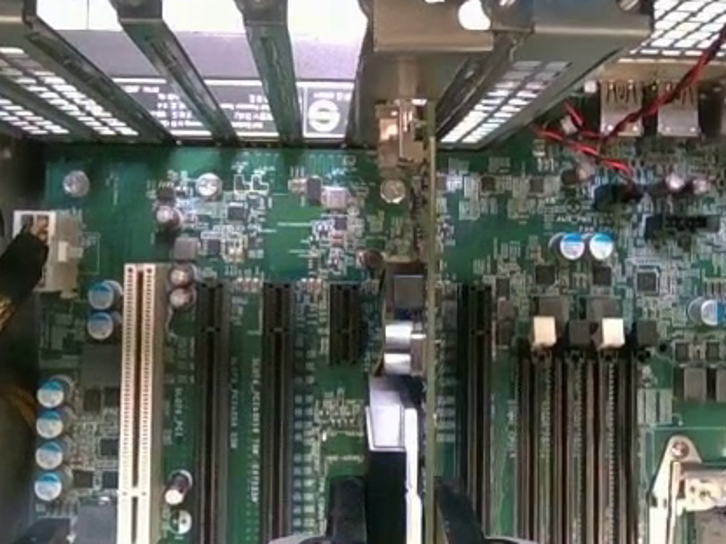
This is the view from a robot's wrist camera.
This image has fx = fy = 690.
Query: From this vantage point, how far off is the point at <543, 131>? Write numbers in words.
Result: eight inches
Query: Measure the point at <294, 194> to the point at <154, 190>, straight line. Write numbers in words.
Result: two inches
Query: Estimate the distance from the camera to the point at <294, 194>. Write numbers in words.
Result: nine inches
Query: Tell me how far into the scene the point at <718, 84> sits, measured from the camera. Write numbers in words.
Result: eight inches
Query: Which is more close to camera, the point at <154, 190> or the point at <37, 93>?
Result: the point at <37, 93>
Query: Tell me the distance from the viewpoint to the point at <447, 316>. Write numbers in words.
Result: nine inches
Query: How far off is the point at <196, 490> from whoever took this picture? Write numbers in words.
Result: eight inches
